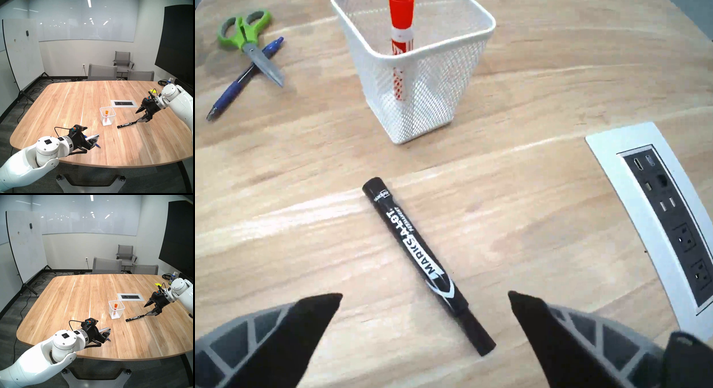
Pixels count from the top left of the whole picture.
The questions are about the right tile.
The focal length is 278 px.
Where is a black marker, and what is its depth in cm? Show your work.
Position in the image: (420, 259)
Edge pixels: (368, 180), (489, 353)
Span in pixels = √((489 − 368)² + (353 − 180)²) = 211 px
Real span ≈ 16.5 cm
Depth = focal length × real span ÷ span in pixels = 278 × 16.5 ÷ 211 = 21.7 cm
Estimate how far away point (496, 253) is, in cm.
23.6
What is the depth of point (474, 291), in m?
0.224
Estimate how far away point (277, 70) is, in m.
0.276
